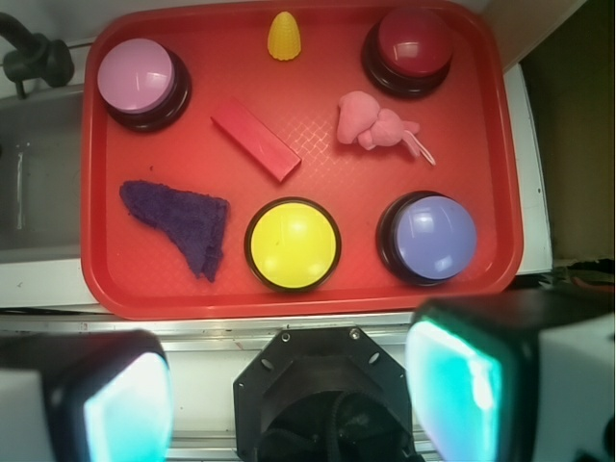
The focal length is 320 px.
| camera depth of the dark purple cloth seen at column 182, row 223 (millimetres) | 304 |
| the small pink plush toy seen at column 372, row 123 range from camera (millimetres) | 276 |
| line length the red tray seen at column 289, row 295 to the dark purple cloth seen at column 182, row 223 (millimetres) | 123 |
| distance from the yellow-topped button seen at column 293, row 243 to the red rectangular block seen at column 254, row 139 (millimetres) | 110 |
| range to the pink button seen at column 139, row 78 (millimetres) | 292 |
